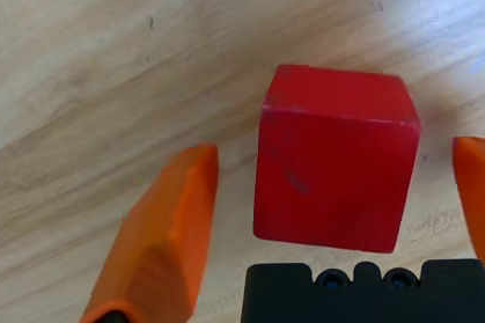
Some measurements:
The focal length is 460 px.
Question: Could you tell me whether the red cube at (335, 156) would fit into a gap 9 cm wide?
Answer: yes

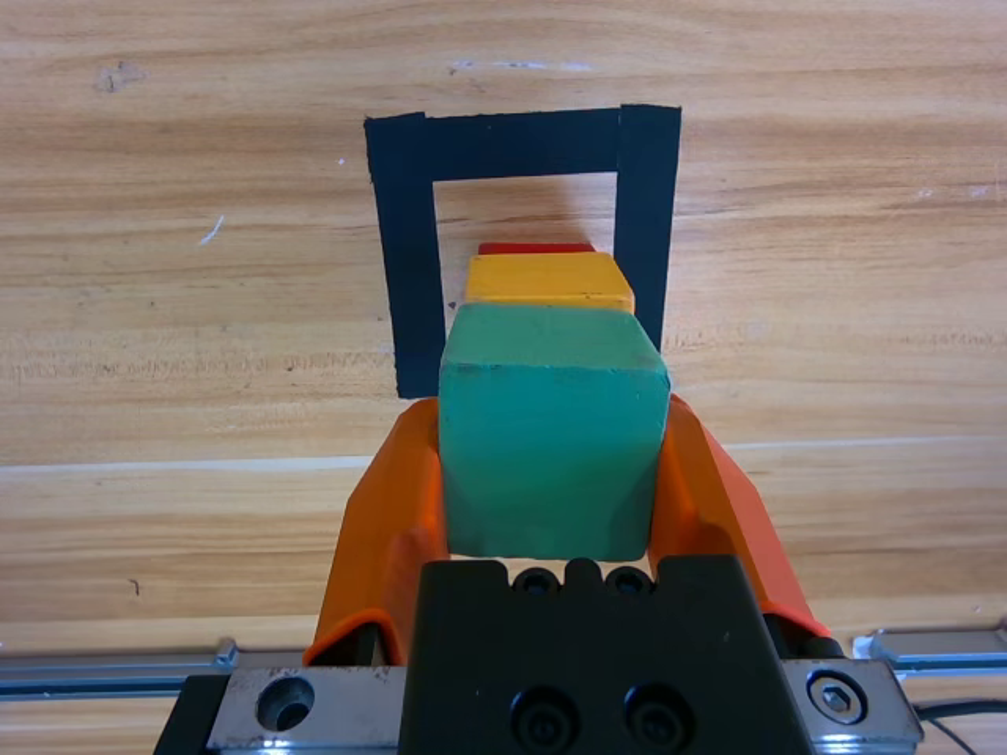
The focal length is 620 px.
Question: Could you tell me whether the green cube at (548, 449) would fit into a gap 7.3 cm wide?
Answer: yes

